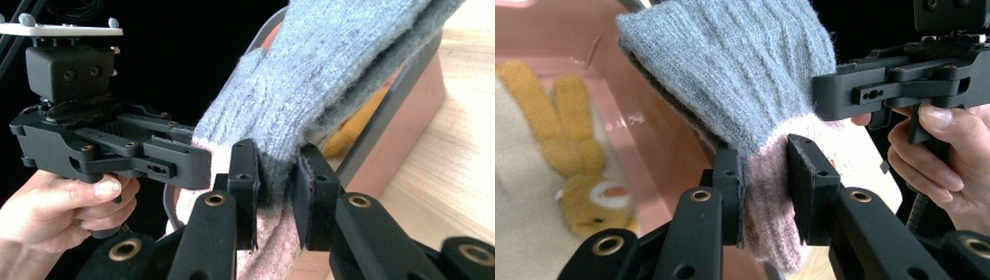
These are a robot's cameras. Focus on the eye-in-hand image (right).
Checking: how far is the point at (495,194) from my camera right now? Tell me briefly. Roughly 5.1 inches.
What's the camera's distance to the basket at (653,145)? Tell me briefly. Depth: 8.5 inches.
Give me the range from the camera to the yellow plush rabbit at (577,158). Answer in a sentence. It's roughly 6.5 inches from the lens.
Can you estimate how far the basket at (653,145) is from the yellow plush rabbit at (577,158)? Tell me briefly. Looks like 2.4 inches.
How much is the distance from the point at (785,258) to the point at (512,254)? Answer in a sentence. I get 5.3 inches.
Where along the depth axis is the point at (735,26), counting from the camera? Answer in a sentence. The camera is 4.4 inches from the point at (735,26).
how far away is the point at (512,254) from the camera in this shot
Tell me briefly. Roughly 4.9 inches.
